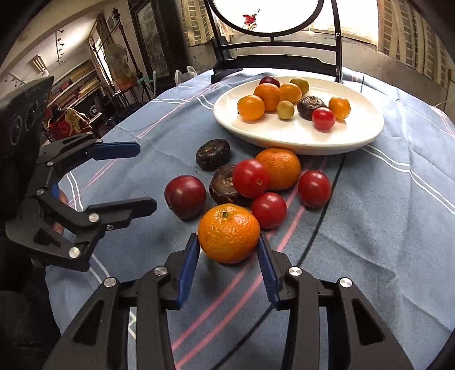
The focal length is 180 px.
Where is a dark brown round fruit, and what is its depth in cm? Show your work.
Pixel: (213, 153)
Edge pixels: (198, 164), (229, 144)
Size in pixels = √((229 - 198)² + (164 - 144)²) = 37 px
Actual size ≈ 4.1 cm
Depth = focal length × actual size / size in pixels = 180 × 4.1 / 37 = 19.9 cm
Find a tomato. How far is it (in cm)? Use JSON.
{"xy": [250, 176], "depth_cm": 12.7}
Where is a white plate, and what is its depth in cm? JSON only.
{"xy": [296, 134], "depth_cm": 19.8}
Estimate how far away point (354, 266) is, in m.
0.10
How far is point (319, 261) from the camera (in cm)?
11.3
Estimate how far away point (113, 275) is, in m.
0.14
